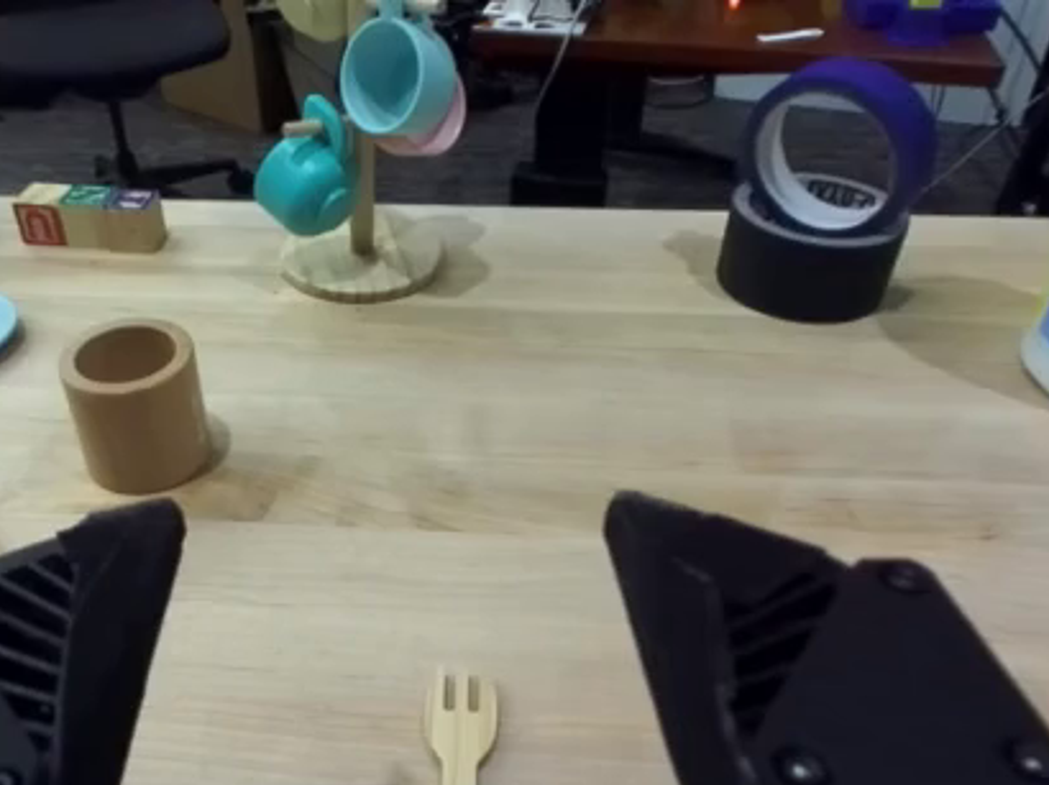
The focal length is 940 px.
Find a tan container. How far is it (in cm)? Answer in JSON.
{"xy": [129, 369], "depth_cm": 42.4}
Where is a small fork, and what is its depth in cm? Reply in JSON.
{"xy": [459, 719], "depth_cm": 32.4}
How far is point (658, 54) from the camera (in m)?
1.228
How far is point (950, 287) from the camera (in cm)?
54.9
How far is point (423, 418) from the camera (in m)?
0.461
